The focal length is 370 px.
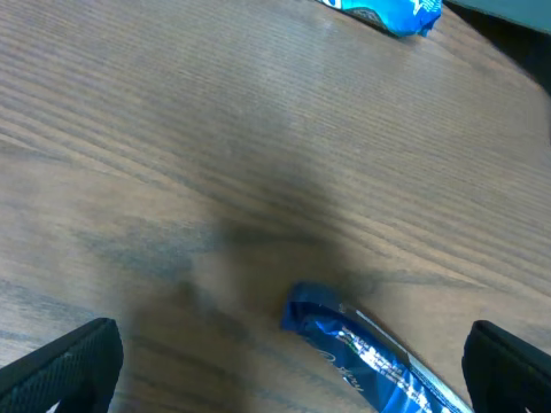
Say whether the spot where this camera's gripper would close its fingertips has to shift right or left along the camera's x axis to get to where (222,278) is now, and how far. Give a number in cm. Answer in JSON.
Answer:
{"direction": "left", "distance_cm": 3.0}

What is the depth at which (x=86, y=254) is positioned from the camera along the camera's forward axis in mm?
187

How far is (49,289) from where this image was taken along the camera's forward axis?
0.179 metres

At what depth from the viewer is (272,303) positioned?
0.643 feet

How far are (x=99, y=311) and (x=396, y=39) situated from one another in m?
0.279

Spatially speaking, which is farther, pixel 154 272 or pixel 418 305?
pixel 418 305

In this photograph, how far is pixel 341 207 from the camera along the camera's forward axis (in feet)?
0.739

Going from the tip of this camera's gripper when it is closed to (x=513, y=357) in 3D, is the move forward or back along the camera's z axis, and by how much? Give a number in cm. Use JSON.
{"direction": "back", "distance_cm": 2.3}

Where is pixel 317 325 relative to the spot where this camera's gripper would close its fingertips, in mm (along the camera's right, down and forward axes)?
(18, 24, 85)

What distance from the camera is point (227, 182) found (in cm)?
21.6

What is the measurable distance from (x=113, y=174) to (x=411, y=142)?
191 mm

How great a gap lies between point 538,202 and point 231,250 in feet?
0.728

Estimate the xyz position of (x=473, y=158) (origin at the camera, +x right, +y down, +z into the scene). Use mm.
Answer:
(142, -34, 261)

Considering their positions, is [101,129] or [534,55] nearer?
[101,129]

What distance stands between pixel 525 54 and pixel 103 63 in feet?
1.116

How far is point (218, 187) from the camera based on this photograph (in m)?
0.214

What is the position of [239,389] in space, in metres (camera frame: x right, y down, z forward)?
(-0.017, 0.088, 0.178)

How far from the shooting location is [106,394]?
91 millimetres

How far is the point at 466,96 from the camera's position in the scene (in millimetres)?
283

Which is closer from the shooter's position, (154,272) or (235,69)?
(154,272)

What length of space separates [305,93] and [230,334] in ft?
0.526

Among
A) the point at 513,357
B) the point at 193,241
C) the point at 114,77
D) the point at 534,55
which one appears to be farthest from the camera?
the point at 534,55

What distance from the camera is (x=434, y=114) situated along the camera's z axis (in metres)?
0.269

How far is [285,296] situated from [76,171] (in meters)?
0.130

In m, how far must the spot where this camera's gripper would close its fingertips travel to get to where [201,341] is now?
0.101

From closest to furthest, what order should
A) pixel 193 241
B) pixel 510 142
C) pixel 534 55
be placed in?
pixel 193 241
pixel 510 142
pixel 534 55

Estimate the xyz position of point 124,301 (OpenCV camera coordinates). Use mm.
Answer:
(-73, 46, 183)
